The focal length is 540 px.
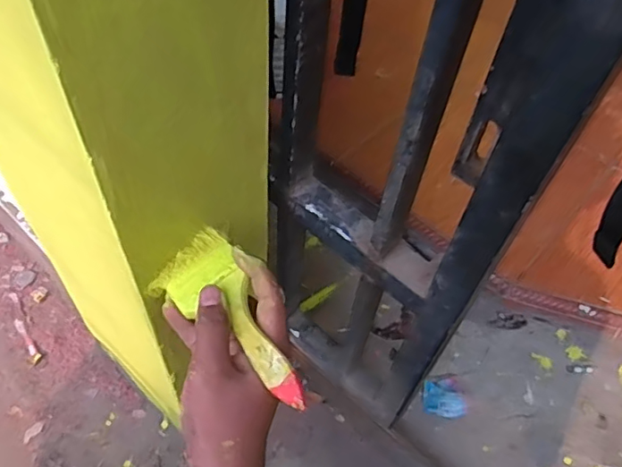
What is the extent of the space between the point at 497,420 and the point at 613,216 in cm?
45.9

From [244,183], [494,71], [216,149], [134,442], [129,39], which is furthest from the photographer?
[134,442]

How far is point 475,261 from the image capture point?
40.3 cm

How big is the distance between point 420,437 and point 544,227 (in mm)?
474

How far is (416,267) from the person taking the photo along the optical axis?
49.3 centimetres

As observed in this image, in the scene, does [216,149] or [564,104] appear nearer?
[564,104]

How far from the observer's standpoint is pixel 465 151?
40.4cm

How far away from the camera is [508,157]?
0.330 metres

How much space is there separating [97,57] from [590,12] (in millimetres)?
234

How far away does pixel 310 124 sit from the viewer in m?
0.478

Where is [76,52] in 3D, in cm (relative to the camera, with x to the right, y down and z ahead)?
(-11.0, -8.5, 25.4)

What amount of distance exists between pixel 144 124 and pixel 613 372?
90.5 centimetres

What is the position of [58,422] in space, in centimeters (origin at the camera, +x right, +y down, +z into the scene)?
(-37.7, 28.2, 80.9)

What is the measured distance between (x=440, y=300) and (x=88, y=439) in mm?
599

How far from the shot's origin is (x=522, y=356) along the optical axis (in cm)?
92.6

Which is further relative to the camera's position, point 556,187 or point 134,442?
point 556,187

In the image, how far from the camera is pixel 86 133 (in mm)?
287

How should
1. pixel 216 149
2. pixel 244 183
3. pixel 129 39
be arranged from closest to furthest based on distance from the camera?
pixel 129 39
pixel 216 149
pixel 244 183

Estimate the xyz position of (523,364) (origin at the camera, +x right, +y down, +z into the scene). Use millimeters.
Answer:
(359, 221, 916)

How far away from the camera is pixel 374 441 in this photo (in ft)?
2.645

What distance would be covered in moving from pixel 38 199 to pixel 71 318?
22.5 cm

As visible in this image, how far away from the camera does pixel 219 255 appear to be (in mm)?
406

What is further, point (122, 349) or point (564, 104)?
point (122, 349)
